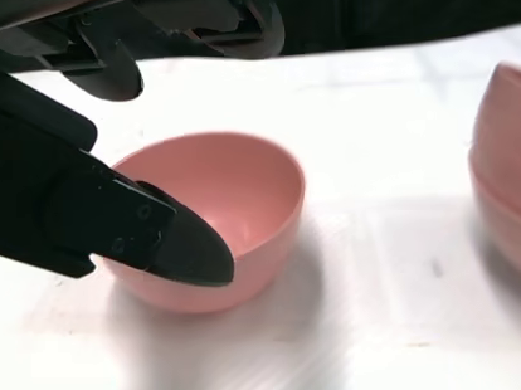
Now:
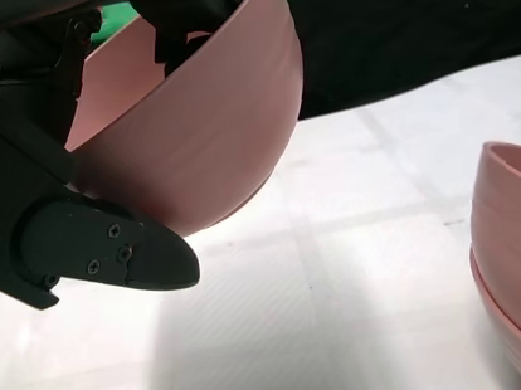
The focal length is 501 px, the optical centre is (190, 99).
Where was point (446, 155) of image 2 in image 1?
[483, 93]
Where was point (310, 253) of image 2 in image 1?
[346, 150]
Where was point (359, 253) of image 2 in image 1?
[388, 155]
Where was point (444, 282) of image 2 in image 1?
[453, 183]
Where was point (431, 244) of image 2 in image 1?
[450, 156]
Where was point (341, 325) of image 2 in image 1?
[362, 200]
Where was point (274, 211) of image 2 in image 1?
[322, 118]
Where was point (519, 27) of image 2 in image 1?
out of view
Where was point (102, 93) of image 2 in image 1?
out of view
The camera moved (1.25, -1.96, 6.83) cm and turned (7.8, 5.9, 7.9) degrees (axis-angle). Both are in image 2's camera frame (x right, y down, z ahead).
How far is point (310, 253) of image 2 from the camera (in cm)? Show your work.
In image 1: (346, 150)
Lens distortion: small
Corrected for the turn = (346, 150) rotated by (-7.8, -5.9, -7.9) degrees = (304, 199)
Parallax in y = 199 - 253 = -54 px
Pixels from centre = 199 - 99 = 100 px
Depth = (focal length * move down - pixels from centre * move ahead) / parallax = (501 * (-1.96) - 100 * 6.83) / (-54) = (-981.96 - 683) / (-54) = -1664.96 / (-54) = 30.8 cm
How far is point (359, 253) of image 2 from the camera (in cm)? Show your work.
In image 1: (388, 155)
Lens distortion: small
Corrected for the turn = (388, 155) rotated by (-7.8, -5.9, -7.9) degrees = (344, 198)
Parallax in y = 198 - 253 = -55 px
Pixels from centre = 198 - 99 = 99 px
Depth = (focal length * move down - pixels from centre * move ahead) / parallax = (501 * (-1.96) - 99 * 6.83) / (-55) = (-981.96 - 676.17) / (-55) = -1658.13 / (-55) = 30.1 cm
